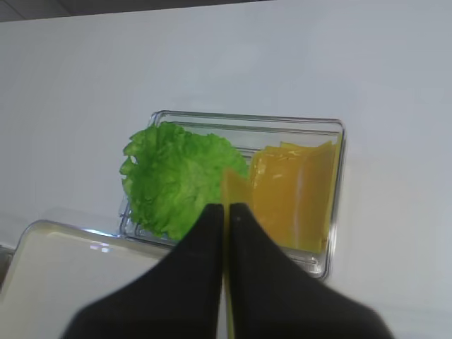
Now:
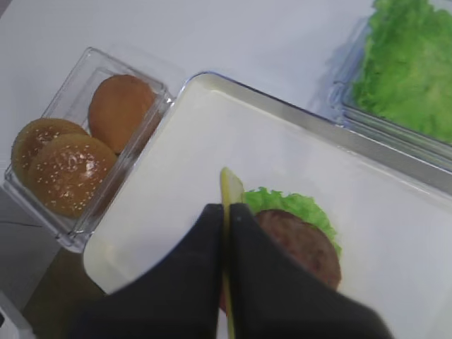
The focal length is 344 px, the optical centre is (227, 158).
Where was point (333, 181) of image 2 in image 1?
hidden
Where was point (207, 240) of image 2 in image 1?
on the gripper
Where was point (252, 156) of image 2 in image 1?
[90, 286]
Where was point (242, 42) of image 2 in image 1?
[71, 182]
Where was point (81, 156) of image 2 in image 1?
out of view
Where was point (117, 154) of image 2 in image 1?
out of view
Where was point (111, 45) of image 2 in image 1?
out of view
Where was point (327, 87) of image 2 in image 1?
hidden
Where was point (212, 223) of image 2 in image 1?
on the gripper
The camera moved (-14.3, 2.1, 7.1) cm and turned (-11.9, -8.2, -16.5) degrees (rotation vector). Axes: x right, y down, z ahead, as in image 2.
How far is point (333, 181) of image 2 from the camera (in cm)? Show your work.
Same point in image 1: hidden, so can't triangulate
Depth: about 31.7 cm
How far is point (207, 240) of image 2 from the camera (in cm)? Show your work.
Same point in image 1: it moves with the camera, so can't triangulate
Depth: about 9.0 cm
